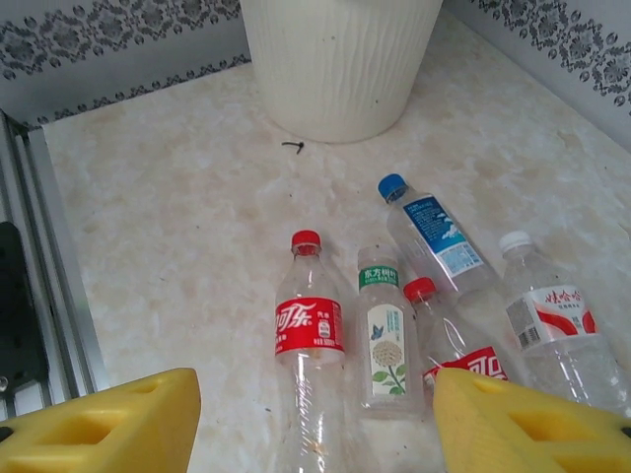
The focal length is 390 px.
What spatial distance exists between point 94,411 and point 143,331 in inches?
13.74

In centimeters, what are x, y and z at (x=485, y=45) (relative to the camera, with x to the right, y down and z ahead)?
(29.0, -33.3, 65.6)

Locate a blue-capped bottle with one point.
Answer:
(429, 237)

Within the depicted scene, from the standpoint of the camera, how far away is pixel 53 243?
17.93 inches

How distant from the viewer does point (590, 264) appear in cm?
44.0

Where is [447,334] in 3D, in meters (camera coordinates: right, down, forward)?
(0.118, 0.084, 0.347)

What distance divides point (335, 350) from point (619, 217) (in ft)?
1.33

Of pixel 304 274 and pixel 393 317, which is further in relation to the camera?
pixel 304 274

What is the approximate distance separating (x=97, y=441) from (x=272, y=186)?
430mm

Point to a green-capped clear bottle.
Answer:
[385,340]

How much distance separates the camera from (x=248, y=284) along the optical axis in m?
0.42

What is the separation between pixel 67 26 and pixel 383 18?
16.95 inches

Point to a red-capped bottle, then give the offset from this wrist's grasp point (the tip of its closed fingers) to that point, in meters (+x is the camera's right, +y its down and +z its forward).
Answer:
(449, 345), offset (0.116, 0.057, 0.246)

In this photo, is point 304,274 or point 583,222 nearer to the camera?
point 304,274

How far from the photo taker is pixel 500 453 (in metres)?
0.06

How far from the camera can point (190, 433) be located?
8.9 cm

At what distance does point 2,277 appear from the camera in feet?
1.28

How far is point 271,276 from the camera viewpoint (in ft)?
1.39

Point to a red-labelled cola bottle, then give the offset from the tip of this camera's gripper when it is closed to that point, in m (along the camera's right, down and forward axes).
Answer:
[308,326], offset (-0.007, 0.038, 0.238)

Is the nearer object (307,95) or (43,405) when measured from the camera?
(43,405)

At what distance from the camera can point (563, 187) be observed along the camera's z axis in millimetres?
498
